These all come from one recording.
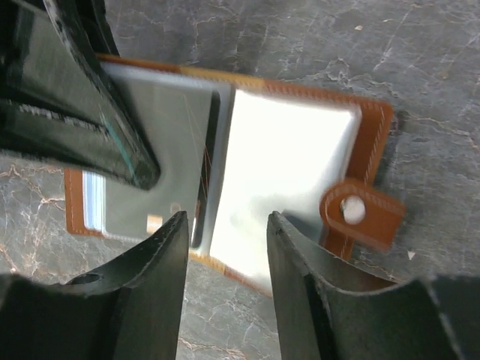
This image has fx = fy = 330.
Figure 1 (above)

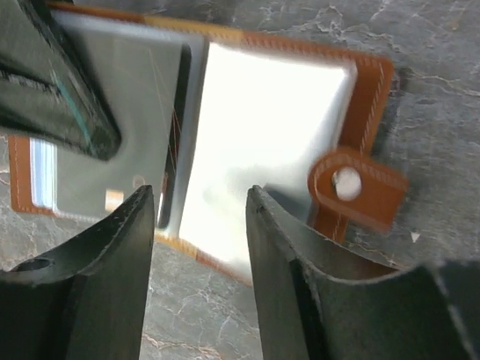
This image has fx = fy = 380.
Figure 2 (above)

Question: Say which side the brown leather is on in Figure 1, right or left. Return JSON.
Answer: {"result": "right"}

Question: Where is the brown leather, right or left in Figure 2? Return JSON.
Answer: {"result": "right"}

